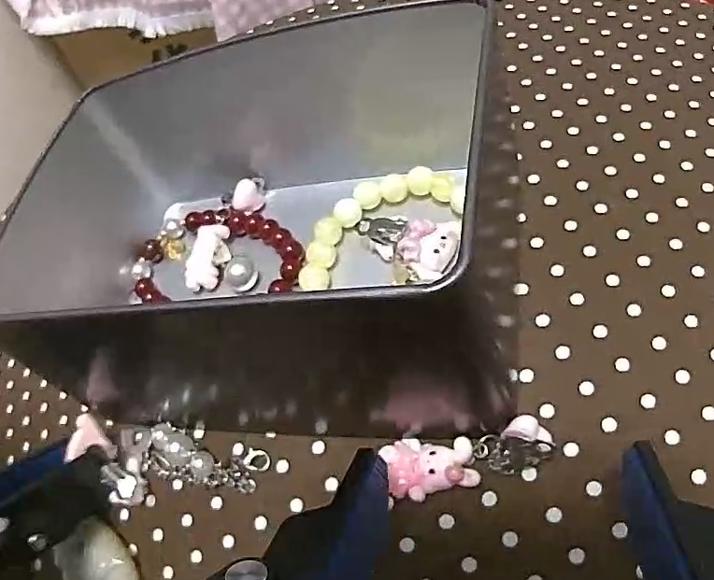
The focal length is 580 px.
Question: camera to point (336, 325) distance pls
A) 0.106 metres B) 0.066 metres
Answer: A

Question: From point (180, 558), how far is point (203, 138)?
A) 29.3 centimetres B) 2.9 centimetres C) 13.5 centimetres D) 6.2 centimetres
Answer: C

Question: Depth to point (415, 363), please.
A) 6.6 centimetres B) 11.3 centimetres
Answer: B

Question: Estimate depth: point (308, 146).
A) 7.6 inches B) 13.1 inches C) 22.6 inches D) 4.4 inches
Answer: A

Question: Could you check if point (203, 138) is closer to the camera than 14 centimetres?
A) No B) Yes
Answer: A

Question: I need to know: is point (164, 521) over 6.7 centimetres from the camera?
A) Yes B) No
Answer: A

